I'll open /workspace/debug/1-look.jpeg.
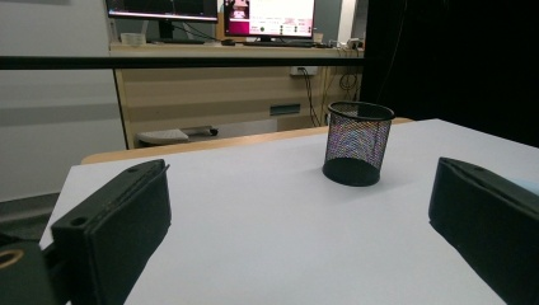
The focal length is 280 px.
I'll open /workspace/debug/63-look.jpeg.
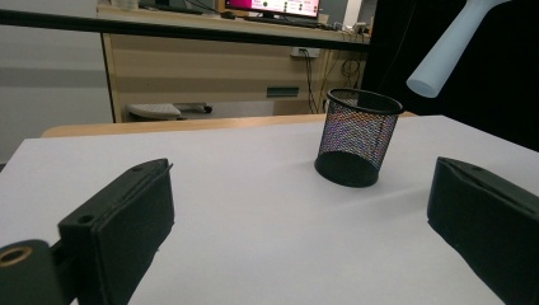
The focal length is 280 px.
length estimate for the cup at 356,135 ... 126 mm.
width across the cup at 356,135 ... 76 mm.
